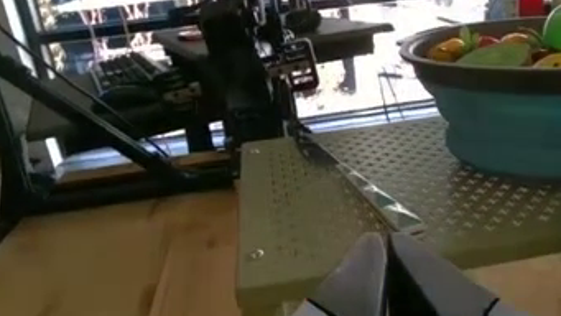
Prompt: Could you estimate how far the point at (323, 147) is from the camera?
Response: From the lens, the point at (323, 147) is about 43.4 cm away.

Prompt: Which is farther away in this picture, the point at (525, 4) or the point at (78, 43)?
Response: Of the point at (525, 4) and the point at (78, 43), the one farther from the camera is the point at (78, 43).

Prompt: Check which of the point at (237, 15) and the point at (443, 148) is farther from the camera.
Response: Of the point at (237, 15) and the point at (443, 148), the camera is farther from the point at (237, 15).

